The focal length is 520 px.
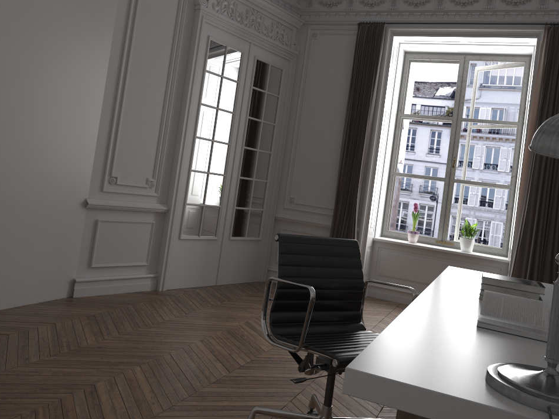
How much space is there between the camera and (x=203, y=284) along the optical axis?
545 cm

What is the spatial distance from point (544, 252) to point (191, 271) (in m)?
3.44

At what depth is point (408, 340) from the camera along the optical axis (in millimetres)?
1496

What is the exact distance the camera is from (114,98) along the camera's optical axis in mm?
4385

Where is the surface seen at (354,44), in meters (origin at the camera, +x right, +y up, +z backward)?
(0.88, 1.92, -5.90)

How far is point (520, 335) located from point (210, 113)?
157 inches

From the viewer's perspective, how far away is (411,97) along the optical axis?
902cm

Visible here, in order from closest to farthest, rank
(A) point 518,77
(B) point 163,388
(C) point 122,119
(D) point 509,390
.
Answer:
(D) point 509,390
(B) point 163,388
(C) point 122,119
(A) point 518,77

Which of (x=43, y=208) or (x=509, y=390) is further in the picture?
(x=43, y=208)

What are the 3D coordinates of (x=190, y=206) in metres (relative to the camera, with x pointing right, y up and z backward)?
(-0.88, 0.03, -5.15)

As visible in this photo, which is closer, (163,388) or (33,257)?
(163,388)

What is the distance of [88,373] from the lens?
2877mm

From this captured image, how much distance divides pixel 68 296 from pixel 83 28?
216 cm

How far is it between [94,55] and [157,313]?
2141 mm

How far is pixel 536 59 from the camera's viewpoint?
5.14 metres

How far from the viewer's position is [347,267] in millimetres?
2515

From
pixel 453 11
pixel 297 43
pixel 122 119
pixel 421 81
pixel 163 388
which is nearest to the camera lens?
pixel 163 388

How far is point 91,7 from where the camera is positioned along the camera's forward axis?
401cm

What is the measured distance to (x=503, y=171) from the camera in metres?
8.51

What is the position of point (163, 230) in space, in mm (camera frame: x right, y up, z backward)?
(-1109, -201, -4991)

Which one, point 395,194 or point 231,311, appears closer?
point 231,311

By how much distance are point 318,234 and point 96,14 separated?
331 centimetres

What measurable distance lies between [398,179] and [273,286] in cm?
405
